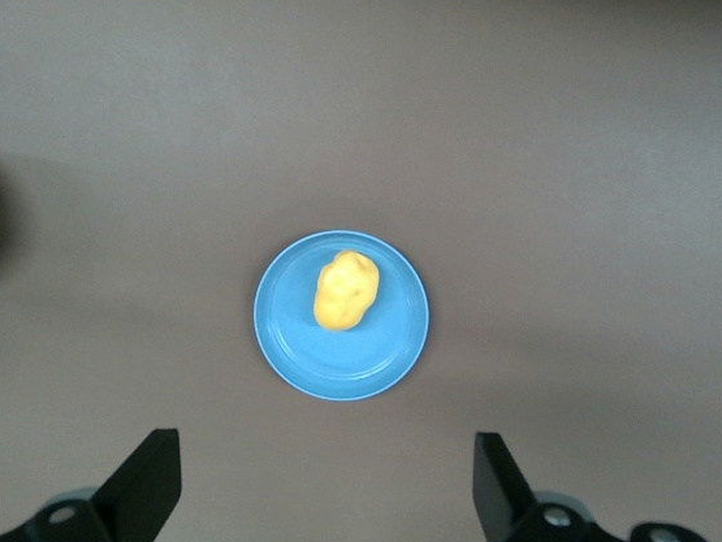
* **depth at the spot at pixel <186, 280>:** 60.1 cm.
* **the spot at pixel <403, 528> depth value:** 64.3 cm.
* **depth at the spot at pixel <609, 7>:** 53.6 cm.
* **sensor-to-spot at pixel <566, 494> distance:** 62.7 cm.
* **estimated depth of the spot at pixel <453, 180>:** 57.2 cm.
